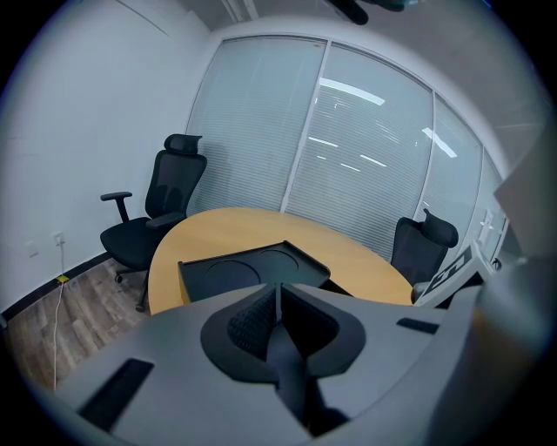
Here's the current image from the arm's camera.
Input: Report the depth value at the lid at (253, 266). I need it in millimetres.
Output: 208 mm
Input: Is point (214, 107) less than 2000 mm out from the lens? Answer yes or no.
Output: yes
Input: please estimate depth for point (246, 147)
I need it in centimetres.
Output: 86.6 cm
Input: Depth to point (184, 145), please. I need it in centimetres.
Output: 71.7 cm
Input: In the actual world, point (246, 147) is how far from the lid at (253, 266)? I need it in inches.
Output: 36.2 in
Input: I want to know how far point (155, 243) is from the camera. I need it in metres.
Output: 0.518 m
